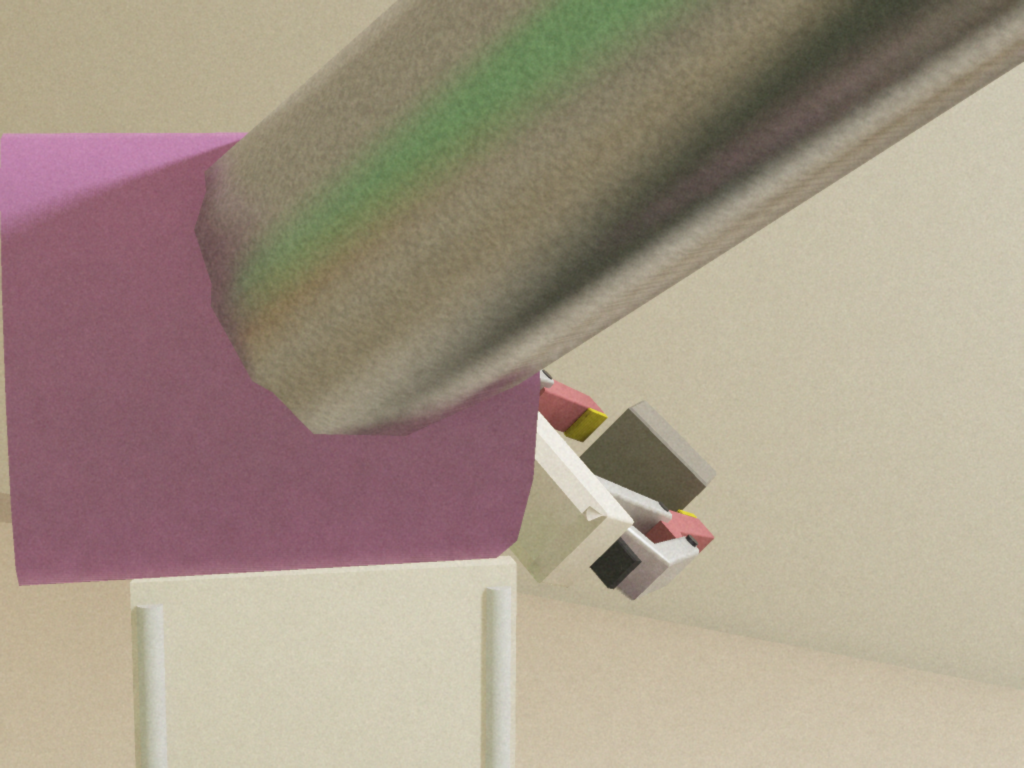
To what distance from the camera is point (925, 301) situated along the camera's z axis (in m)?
4.190

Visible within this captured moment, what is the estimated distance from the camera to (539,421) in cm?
54.7

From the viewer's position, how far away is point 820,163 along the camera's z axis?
32.6 centimetres

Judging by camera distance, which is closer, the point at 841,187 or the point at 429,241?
the point at 429,241

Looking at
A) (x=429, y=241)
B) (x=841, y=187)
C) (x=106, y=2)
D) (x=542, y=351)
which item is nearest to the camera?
(x=429, y=241)

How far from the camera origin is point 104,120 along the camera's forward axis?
5.509 m

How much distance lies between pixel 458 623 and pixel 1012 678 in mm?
2477

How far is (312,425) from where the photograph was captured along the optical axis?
1.292 ft

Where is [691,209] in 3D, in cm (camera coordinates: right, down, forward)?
(3.2, -3.1, 33.5)

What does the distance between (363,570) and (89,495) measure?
65.21 inches

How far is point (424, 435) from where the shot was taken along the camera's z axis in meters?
0.402

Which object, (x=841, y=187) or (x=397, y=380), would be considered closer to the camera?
(x=397, y=380)

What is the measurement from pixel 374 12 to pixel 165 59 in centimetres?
76.4

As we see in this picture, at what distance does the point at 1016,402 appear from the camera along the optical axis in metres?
4.107

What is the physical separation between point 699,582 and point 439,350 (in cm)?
430.2

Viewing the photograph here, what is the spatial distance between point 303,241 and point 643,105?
0.083 m

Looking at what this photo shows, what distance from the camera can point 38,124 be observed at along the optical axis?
5.664m

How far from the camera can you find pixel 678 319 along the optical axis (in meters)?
4.543

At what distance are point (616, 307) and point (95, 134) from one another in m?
0.137

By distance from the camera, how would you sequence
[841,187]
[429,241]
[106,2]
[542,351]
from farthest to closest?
[106,2] > [841,187] > [542,351] > [429,241]

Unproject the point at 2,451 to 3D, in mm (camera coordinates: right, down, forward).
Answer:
(-1629, 216, 5965)

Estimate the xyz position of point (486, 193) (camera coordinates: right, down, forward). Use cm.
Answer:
(-0.5, -3.5, 34.0)

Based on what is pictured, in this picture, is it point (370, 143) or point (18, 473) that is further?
point (18, 473)
